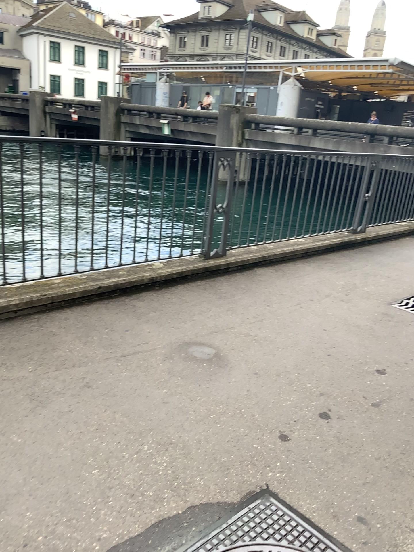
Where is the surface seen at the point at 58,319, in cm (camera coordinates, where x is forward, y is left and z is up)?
(305, 98, -33)

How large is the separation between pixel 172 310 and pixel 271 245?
1.82 m

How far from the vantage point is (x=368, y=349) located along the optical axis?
121 inches

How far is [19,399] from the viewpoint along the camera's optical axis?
86.2 inches

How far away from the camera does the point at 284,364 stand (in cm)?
278

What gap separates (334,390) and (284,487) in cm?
85

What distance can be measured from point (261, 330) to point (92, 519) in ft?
6.09

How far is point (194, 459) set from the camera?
6.30 ft

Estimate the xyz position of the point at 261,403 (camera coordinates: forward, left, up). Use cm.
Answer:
(236, -28, -68)

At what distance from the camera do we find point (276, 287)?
13.3ft

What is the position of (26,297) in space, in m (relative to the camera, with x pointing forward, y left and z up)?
(3.09, 1.21, -0.19)

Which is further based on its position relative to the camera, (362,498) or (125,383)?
(125,383)

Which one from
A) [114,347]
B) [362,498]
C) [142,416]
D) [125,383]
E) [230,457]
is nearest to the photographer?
[362,498]

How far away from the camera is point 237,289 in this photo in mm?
3922

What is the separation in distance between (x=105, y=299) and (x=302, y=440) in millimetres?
1861

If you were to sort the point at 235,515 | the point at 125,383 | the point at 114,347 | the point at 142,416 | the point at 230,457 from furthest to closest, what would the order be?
the point at 114,347
the point at 125,383
the point at 142,416
the point at 230,457
the point at 235,515

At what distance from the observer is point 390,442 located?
2.13 m

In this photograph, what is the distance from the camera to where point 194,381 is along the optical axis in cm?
250

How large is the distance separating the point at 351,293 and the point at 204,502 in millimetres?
2813

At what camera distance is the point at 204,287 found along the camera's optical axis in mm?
3904

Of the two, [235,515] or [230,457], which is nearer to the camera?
[235,515]

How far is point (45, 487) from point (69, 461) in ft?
0.48

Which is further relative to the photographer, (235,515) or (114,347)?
(114,347)
